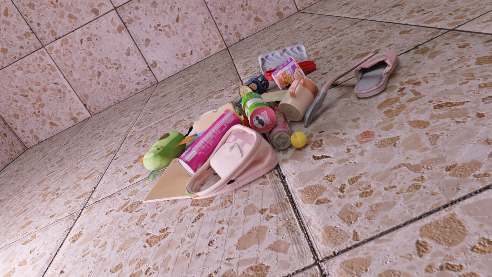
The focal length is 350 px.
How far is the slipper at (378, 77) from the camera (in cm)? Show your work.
Edge pixels: (354, 89), (397, 60)
Real size parallel to the image plane ≈ 15.2 cm
Size in pixels = √((397 - 354)² + (89 - 60)²) = 52 px
Depth = focal length · real size / size in pixels = 350 · 15.2 / 52 = 102.3 cm
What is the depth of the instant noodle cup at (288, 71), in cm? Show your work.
Edge pixels: (275, 81), (299, 65)
Real size parallel to the image plane ≈ 10.7 cm
Size in pixels = √((299 - 275)² + (81 - 65)²) = 29 px
Depth = focal length · real size / size in pixels = 350 · 10.7 / 29 = 129.1 cm
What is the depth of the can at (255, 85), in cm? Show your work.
Edge pixels: (241, 97), (265, 77)
Real size parallel to the image plane ≈ 12.4 cm
Size in pixels = √((265 - 241)² + (97 - 77)²) = 31 px
Depth = focal length · real size / size in pixels = 350 · 12.4 / 31 = 140.0 cm
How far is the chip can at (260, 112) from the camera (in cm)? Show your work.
Edge pixels: (244, 95), (271, 129)
Real size parallel to the image plane ≈ 12.5 cm
Size in pixels = √((271 - 244)² + (129 - 95)²) = 43 px
Depth = focal length · real size / size in pixels = 350 · 12.5 / 43 = 101.7 cm
